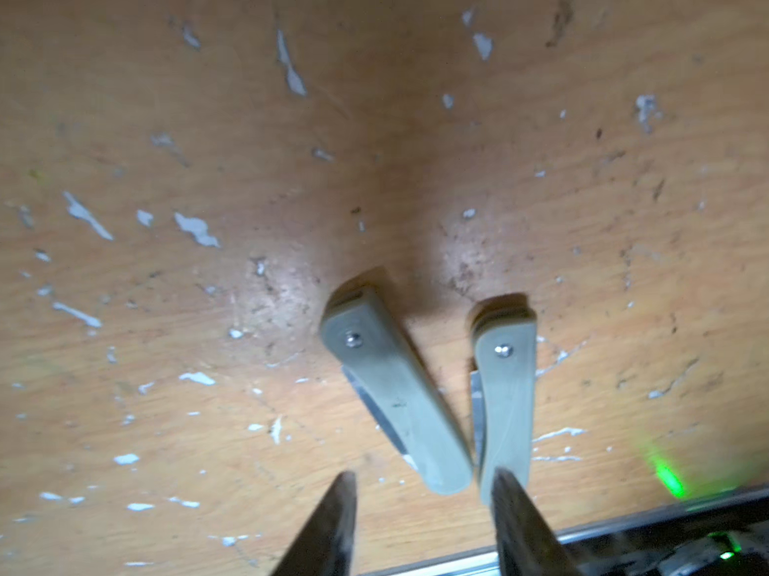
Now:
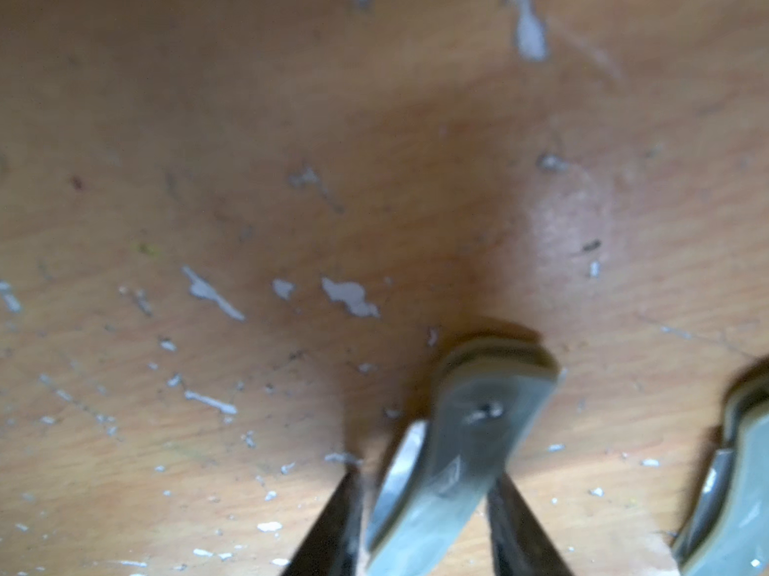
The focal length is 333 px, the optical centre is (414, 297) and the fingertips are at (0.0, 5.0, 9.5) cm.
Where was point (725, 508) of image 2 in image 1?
[486, 420]
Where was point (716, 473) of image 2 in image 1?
[476, 393]
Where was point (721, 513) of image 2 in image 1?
[486, 424]
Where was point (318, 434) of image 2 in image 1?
[173, 352]
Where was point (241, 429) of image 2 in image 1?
[103, 343]
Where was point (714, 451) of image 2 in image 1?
[471, 374]
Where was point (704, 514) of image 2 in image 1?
[480, 430]
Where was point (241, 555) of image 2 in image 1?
[94, 498]
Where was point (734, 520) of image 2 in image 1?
[493, 430]
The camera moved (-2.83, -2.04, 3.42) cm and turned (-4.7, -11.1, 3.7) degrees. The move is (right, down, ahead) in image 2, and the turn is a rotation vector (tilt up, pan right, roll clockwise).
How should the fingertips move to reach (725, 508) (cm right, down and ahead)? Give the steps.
Match in image 1: (486, 420)
Lens distortion: small
Corrected for the turn = (486, 420) rotated by (4.7, 11.1, -3.7) degrees = (562, 389)
Parallax in x = 562 - 725 = -163 px
Pixels from centre = 562 - 414 = 148 px
Depth = (focal length * move right - pixels from centre * move ahead) / parallax = (333 * (-2.83) - 148 * 3.42) / (-163) = (-942.39 - 506.16) / (-163) = -1448.55 / (-163) = 8.9 cm
Right of the camera ≈ 8.3 cm
Down from the camera ≈ 5.3 cm
Offset = (right, down, depth) - fingertips = (8.3, 5.3, 8.9) - (0.0, 5.0, 9.5) = (8.3, 0.3, -0.6) cm
Would closing now pinch that exact spot? no
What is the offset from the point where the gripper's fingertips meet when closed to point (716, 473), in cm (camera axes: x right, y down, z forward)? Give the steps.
Match in image 1: (476, 393)
Lens distortion: small
Corrected for the turn = (476, 393) rotated by (4.7, 11.1, -3.7) degrees = (550, 362)
Parallax in x = 550 - 716 = -166 px
Pixels from centre = 550 - 414 = 136 px
Depth = (focal length * move right - pixels from centre * move ahead) / parallax = (333 * (-2.83) - 136 * 3.42) / (-166) = (-942.39 - 465.12) / (-166) = -1407.51 / (-166) = 8.5 cm
Right of the camera ≈ 7.7 cm
Down from the camera ≈ 4.2 cm
Offset = (right, down, depth) - fingertips = (7.7, 4.2, 8.5) - (0.0, 5.0, 9.5) = (7.7, -0.8, -1.0) cm
Would closing now pinch that exact spot? no
